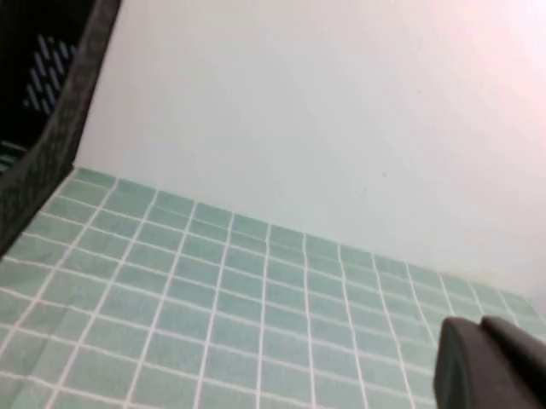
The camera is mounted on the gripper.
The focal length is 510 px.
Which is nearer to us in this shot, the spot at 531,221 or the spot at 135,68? spot at 135,68
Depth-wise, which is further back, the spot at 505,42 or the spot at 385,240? spot at 385,240
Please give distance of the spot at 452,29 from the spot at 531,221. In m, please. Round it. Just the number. 0.26
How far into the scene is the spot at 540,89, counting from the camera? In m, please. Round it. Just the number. 0.54
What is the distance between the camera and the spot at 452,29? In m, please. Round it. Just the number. 0.50
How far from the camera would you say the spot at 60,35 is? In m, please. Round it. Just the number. 0.48
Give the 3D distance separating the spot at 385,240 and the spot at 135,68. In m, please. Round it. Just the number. 0.35
